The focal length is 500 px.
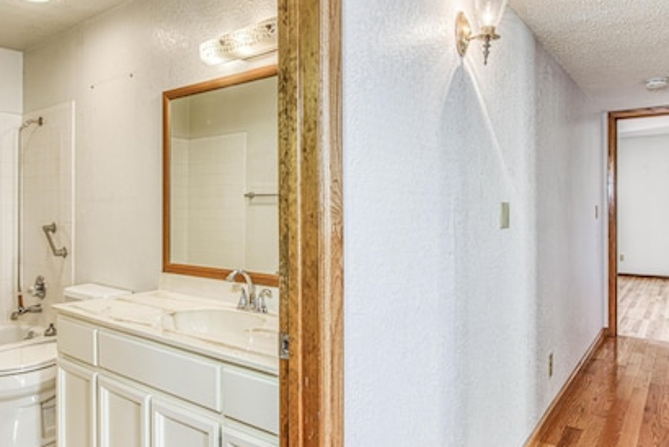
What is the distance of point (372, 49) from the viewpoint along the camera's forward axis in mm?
1261

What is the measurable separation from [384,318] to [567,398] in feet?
7.95

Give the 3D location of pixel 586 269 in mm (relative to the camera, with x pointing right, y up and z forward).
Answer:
(1954, -356, 3858)

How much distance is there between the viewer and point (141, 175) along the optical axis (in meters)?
2.63

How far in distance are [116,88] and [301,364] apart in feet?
7.36

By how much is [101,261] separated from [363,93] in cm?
221

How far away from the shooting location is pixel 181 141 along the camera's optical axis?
2.43 metres

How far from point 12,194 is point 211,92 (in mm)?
2205

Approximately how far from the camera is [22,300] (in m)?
3.48

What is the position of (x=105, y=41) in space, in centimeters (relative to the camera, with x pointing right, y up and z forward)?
(-132, 105, 283)

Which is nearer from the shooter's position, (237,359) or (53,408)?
(237,359)

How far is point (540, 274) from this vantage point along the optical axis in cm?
267

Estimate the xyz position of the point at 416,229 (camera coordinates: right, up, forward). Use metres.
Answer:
(0.24, -0.02, 1.46)

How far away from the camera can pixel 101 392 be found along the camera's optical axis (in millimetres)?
1929

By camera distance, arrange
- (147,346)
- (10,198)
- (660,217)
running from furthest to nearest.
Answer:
(660,217) → (10,198) → (147,346)

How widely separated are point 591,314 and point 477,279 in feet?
8.92

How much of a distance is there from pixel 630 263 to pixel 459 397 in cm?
783

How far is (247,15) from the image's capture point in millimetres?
2104

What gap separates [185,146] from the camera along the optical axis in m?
2.42

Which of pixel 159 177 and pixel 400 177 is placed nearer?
pixel 400 177

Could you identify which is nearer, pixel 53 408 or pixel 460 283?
pixel 460 283

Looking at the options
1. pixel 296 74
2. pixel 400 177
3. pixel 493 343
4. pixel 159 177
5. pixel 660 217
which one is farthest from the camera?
pixel 660 217

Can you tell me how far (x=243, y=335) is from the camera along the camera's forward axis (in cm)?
190
